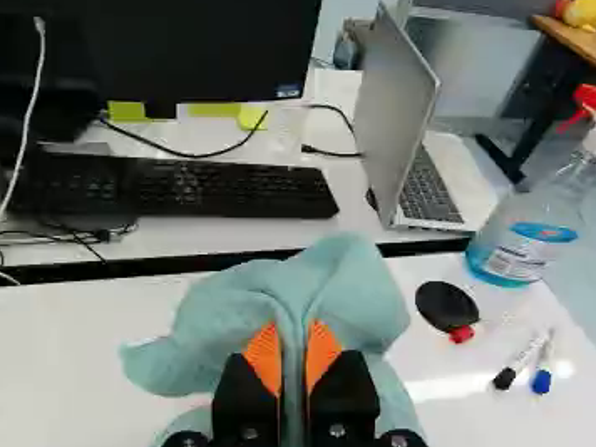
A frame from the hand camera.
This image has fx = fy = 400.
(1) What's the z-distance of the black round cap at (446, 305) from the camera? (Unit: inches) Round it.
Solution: 21 in
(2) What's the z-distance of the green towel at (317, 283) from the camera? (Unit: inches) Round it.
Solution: 7 in
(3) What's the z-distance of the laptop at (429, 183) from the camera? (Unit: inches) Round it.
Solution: 27 in
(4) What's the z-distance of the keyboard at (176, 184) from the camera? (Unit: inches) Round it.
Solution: 23 in
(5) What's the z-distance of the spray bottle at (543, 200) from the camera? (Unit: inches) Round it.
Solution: 19 in
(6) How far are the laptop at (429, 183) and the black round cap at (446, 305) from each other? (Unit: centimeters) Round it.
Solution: 25 cm
